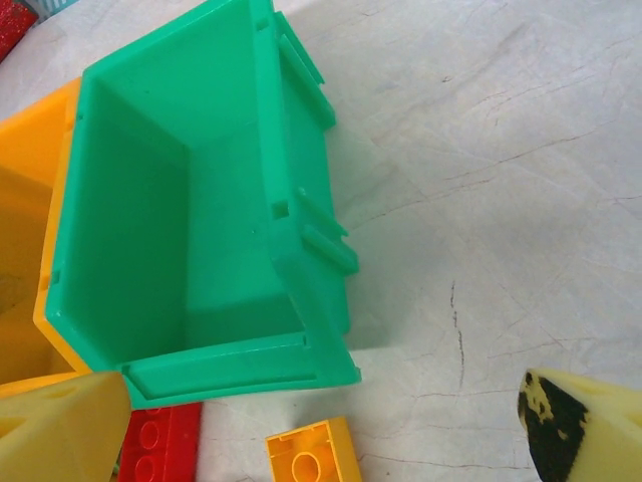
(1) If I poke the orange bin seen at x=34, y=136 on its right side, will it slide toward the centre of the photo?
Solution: no
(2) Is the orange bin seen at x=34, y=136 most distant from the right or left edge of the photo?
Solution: right
